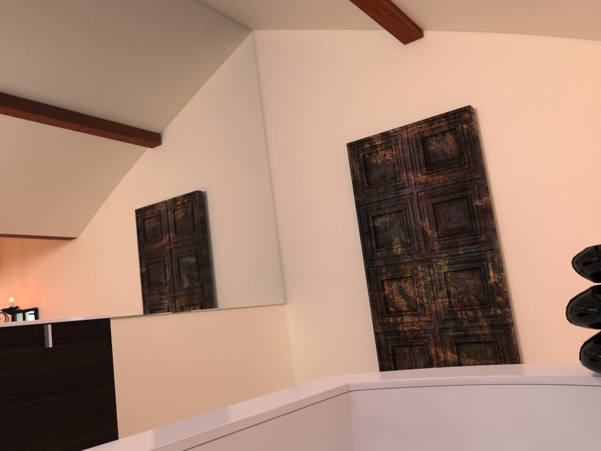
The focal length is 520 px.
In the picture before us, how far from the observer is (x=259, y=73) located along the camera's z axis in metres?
3.16

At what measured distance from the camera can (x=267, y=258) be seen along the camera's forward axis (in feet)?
9.39

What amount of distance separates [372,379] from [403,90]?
1902 millimetres

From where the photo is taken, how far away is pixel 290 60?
3.03 m

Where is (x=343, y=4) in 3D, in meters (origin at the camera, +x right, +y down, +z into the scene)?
(0.20, -1.14, 2.46)

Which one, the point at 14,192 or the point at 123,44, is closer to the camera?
the point at 14,192

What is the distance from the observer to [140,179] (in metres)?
2.27

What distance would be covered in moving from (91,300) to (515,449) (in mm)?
1601

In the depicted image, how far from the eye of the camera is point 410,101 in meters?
2.55

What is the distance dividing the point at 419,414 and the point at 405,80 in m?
2.00

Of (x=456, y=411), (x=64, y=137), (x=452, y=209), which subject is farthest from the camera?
(x=452, y=209)

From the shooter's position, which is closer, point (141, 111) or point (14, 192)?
point (14, 192)

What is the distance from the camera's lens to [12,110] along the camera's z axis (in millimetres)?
1875

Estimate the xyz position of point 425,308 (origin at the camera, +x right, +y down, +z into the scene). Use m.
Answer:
(0.57, 0.28, 2.38)

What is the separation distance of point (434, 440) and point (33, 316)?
1443 mm

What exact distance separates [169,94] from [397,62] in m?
1.14

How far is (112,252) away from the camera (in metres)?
2.09

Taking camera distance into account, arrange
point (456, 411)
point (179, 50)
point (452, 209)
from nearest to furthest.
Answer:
1. point (456, 411)
2. point (452, 209)
3. point (179, 50)

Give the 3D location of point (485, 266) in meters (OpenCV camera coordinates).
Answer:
(0.80, 0.09, 2.23)

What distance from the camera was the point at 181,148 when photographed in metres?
2.51

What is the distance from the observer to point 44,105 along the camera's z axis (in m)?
1.98

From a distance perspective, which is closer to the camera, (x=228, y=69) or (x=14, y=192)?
(x=14, y=192)

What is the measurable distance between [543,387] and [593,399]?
77mm
